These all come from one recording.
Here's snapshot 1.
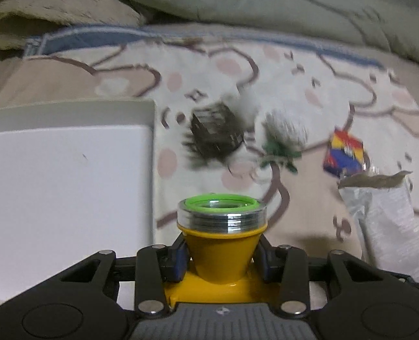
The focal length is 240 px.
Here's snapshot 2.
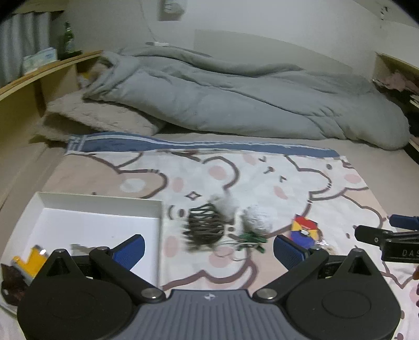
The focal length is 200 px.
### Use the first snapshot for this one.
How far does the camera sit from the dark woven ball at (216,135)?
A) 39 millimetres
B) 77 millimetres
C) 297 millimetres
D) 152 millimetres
C

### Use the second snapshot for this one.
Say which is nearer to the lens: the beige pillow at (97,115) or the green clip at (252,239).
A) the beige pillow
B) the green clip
B

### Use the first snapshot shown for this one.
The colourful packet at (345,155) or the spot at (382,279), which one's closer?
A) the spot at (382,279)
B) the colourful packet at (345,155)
A

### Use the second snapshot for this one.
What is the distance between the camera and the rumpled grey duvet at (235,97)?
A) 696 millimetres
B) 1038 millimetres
A

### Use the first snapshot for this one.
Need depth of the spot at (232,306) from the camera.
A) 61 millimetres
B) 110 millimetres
A

